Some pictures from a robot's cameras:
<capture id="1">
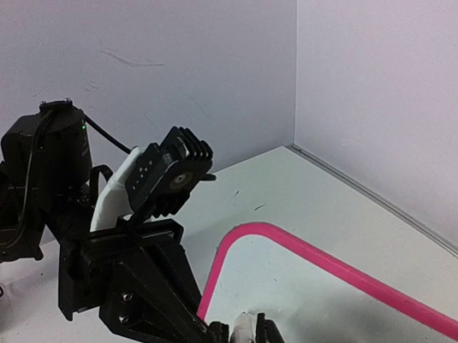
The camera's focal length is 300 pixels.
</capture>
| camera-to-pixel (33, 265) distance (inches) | 17.6 |
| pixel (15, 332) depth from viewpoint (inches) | 12.9 |
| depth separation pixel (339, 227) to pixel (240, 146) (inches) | 7.9 |
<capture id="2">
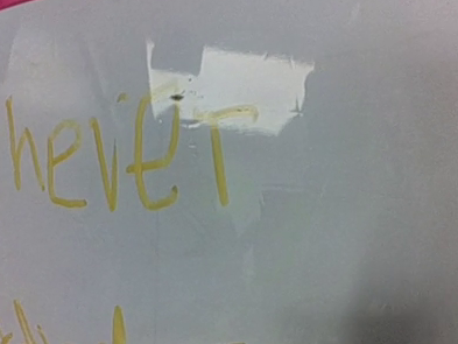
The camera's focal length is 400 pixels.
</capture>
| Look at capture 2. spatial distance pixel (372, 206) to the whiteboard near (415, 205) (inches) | 0.5 |
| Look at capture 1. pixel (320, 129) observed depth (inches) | 26.4 |
